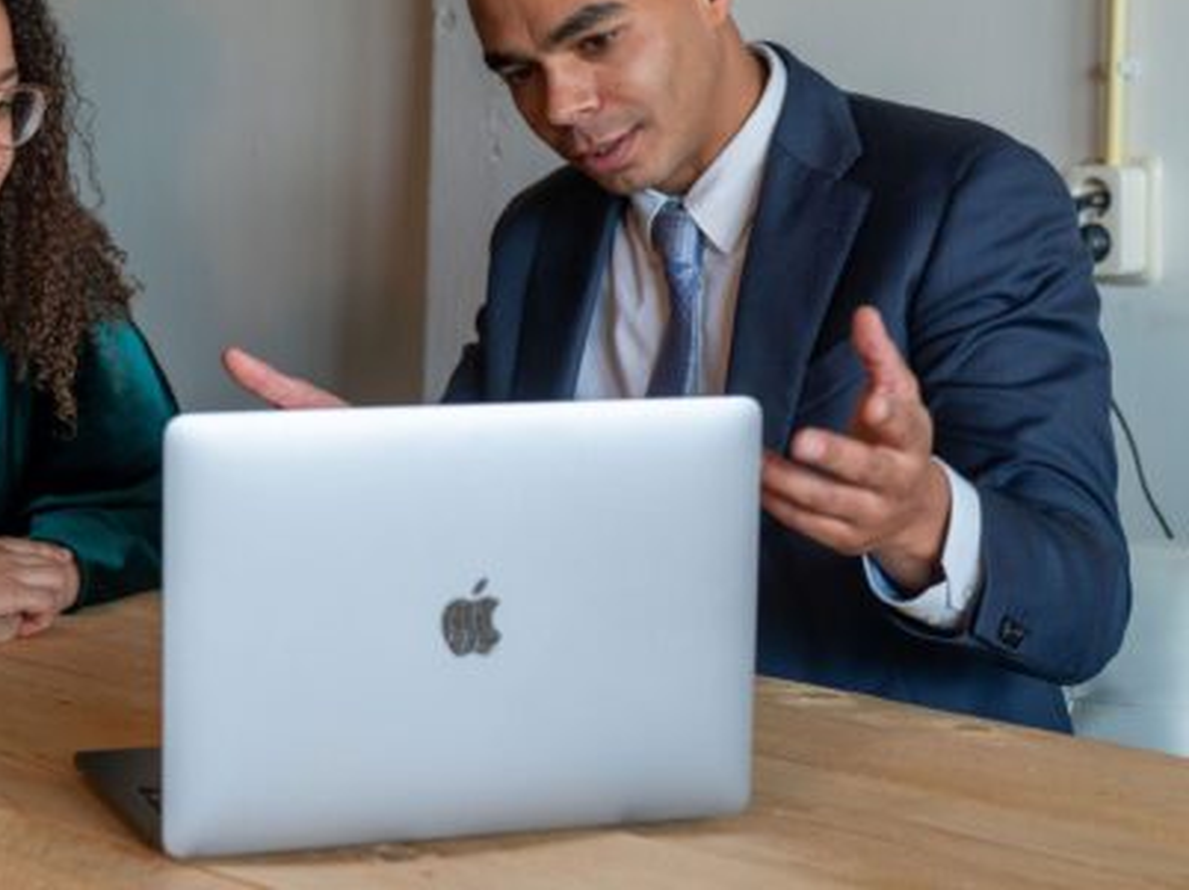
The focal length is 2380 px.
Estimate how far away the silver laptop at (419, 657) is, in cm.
135.4
